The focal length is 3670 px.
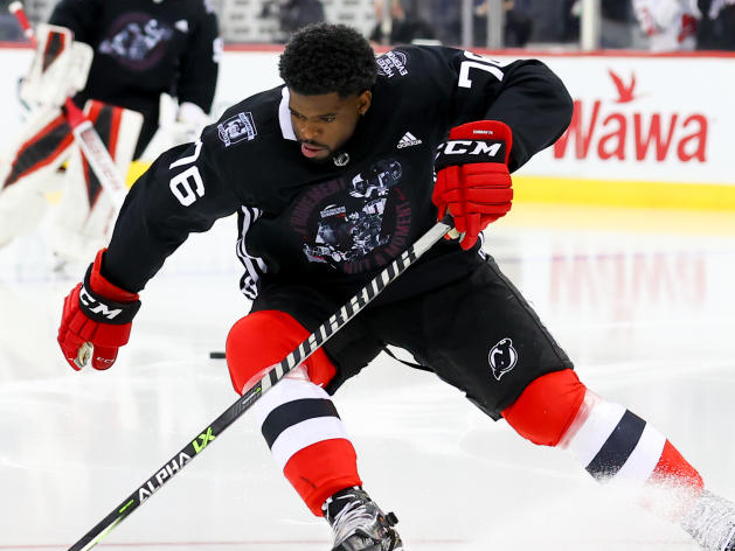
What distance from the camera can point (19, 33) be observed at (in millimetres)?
23655

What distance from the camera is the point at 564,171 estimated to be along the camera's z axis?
2038 cm

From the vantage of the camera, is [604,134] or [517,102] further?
[604,134]

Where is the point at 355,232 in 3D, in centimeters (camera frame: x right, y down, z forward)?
(-2, -7, 592)

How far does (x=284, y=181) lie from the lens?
5.80m

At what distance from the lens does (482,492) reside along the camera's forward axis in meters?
7.20

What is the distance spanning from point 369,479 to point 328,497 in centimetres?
168

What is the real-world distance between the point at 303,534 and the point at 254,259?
1.74ft

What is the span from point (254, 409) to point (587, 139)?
14.4m

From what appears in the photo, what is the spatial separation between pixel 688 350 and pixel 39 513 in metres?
4.22

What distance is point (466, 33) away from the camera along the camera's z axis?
21176mm

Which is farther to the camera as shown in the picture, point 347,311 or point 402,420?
point 402,420

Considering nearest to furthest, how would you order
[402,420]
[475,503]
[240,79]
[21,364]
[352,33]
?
[352,33]
[475,503]
[402,420]
[21,364]
[240,79]

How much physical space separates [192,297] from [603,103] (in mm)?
7119

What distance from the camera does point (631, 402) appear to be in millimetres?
9148

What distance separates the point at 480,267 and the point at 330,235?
1.27 feet

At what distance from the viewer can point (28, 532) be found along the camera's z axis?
21.4 feet

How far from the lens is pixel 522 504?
6974mm

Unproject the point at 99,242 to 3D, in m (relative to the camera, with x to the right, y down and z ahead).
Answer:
(-1.06, -0.13, 14.52)

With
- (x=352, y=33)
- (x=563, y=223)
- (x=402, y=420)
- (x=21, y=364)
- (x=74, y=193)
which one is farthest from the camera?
(x=563, y=223)

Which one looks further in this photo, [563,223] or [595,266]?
[563,223]

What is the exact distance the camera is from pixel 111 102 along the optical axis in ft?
47.5

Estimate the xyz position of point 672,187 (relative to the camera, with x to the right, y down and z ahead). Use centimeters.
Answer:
(164, -47, 1976)
